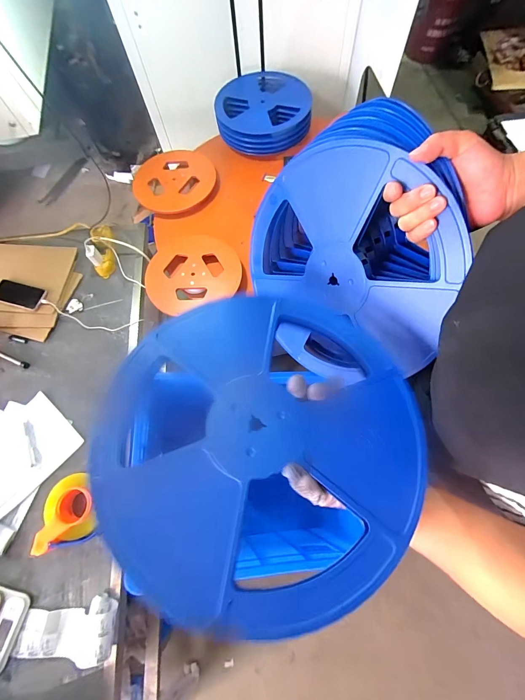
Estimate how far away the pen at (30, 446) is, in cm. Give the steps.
Opposite edges: (27, 420), (35, 466)
Actual size across the line of sight ≈ 11.9 cm
Apparent size = √((35 − 27)² + (466 − 420)²) = 47 px
Focal length ≈ 310 px
Depth = focal length × actual size ÷ apparent size = 310 × 11.9 ÷ 47 = 78.5 cm
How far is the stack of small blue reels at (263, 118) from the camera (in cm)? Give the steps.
Opposite edges: (214, 114), (312, 114)
Actual size across the line of sight ≈ 33.6 cm
Apparent size = 312 − 214 = 98 px
Depth = focal length × actual size ÷ apparent size = 310 × 33.6 ÷ 98 = 106.3 cm
